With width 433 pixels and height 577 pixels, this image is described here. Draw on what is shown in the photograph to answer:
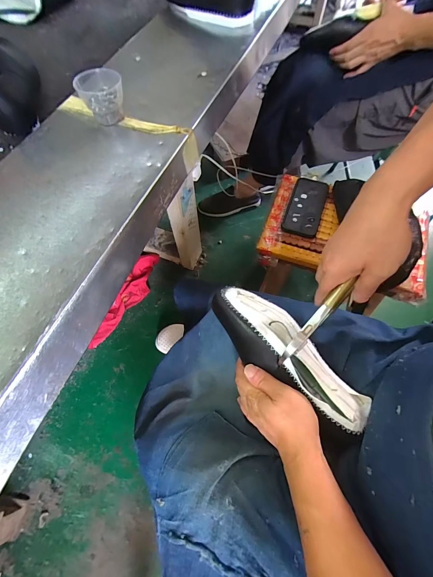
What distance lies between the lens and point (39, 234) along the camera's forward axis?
1.072 feet

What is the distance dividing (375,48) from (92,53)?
26.69 inches

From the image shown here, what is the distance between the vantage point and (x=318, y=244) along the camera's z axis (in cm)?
59.8

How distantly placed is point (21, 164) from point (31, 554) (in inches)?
40.14

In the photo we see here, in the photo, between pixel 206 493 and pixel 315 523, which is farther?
pixel 206 493

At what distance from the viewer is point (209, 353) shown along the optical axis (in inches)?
18.34

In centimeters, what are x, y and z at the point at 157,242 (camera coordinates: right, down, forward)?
(-23.4, -18.3, 106.0)

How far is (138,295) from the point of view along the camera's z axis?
1.049 meters

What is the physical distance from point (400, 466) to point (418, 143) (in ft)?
0.974

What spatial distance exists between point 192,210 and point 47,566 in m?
1.089

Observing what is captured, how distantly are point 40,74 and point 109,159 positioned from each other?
1.147 ft

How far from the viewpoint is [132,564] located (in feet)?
2.404

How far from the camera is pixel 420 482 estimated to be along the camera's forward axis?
9.22 inches

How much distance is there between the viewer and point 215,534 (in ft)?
1.089

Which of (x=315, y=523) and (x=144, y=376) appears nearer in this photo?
(x=315, y=523)

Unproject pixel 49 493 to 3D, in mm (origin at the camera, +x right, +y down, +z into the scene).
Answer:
(-499, 615, 802)

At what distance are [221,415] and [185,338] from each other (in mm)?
141

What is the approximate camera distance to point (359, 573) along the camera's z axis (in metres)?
0.215

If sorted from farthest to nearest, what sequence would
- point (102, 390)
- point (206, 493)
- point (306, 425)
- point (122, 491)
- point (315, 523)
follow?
point (102, 390) → point (122, 491) → point (206, 493) → point (306, 425) → point (315, 523)

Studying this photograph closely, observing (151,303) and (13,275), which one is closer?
(13,275)

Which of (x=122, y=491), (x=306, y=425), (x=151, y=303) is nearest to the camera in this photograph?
(x=306, y=425)

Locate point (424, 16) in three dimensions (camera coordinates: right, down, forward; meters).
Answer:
(0.476, -0.622, 0.614)

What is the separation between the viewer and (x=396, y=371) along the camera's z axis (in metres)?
0.325
